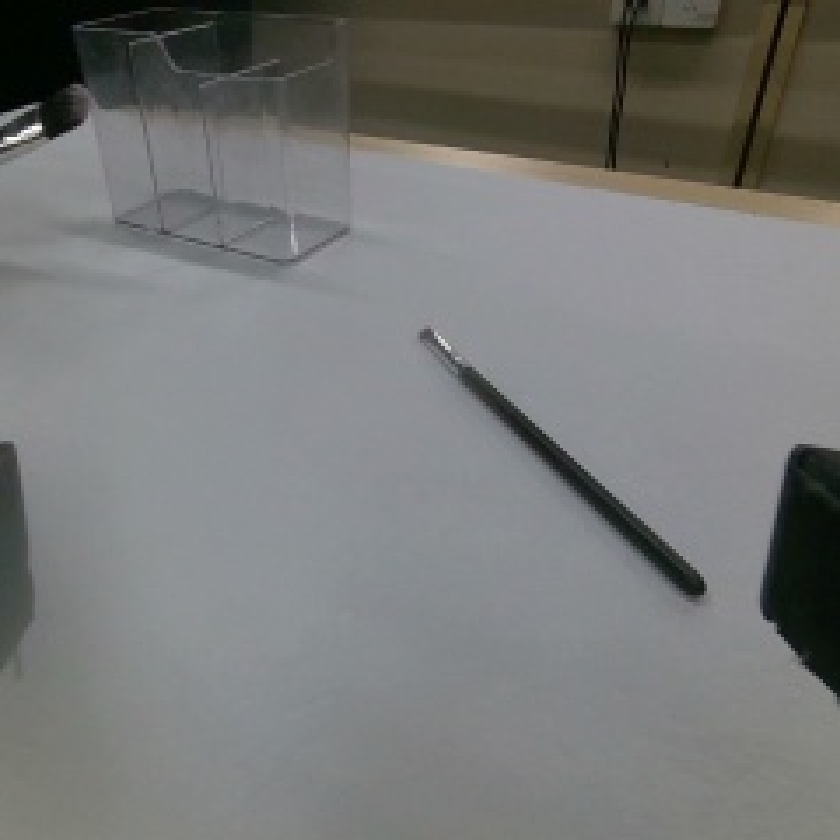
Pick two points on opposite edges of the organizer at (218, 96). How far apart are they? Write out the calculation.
Actual span ≈ 13.0 cm
Edge pixels: (99, 136), (348, 136)
Span in pixels = 348 - 99 = 249 px
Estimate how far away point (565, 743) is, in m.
0.162
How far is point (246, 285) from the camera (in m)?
0.353
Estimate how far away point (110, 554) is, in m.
0.216
